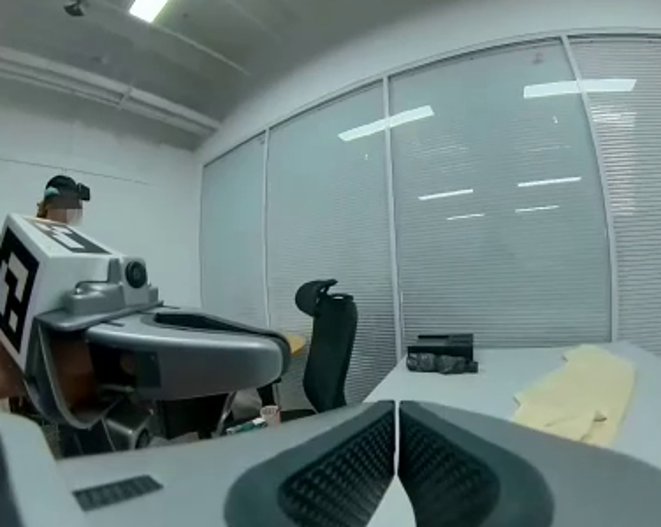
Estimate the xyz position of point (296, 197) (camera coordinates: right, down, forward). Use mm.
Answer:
(-242, -448, 1836)

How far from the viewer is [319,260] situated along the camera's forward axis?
1696 millimetres

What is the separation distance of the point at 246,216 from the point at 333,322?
141.8 cm

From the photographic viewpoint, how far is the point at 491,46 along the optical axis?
104.0cm

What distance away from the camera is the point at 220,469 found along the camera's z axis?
0.055 meters

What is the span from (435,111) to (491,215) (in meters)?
0.672

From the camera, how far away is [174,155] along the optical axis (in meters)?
2.578

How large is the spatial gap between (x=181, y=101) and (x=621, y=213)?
12.678 feet

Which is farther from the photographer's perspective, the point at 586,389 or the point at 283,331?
the point at 283,331

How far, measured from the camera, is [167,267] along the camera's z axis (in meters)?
2.434

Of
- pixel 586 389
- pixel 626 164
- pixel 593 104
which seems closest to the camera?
pixel 586 389

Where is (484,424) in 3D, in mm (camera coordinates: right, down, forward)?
(51, 58, 74)

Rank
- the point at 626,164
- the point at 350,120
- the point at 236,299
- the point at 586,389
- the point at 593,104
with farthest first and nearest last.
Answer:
the point at 236,299, the point at 350,120, the point at 593,104, the point at 626,164, the point at 586,389

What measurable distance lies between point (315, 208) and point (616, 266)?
168.4 cm

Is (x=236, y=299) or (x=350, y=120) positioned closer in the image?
(x=350, y=120)

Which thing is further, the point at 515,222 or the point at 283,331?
the point at 283,331

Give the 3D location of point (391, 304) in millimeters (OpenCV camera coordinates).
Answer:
(320, 225, 1395)

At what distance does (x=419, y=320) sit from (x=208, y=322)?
4.126ft

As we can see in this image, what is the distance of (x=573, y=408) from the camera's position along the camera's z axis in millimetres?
379

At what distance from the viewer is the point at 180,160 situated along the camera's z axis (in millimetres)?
2608

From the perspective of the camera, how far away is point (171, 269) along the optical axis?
2.455 metres

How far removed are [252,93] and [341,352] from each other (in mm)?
2428

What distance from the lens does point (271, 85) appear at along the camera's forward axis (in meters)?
2.114
